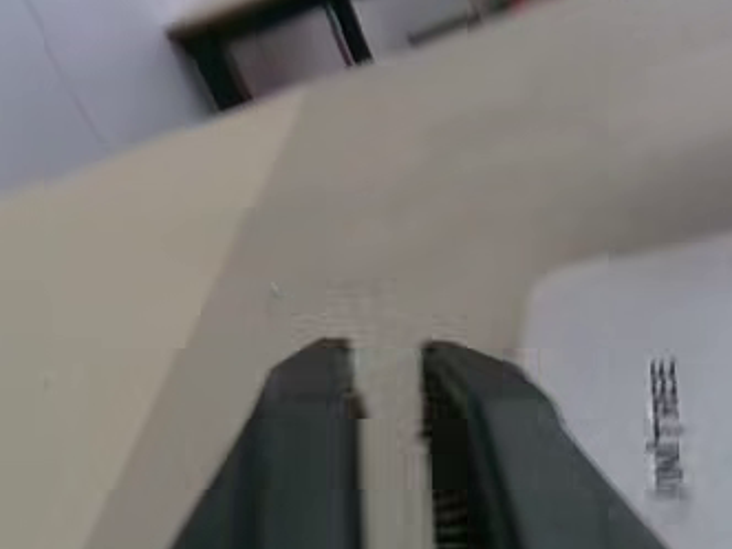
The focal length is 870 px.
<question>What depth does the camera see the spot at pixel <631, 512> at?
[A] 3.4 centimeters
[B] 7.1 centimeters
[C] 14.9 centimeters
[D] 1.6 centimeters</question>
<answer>B</answer>
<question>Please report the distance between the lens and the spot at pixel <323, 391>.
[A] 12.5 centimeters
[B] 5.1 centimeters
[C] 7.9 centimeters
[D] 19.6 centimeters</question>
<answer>C</answer>
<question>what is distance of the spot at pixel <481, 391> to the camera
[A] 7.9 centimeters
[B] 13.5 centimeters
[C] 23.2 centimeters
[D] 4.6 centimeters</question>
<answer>A</answer>
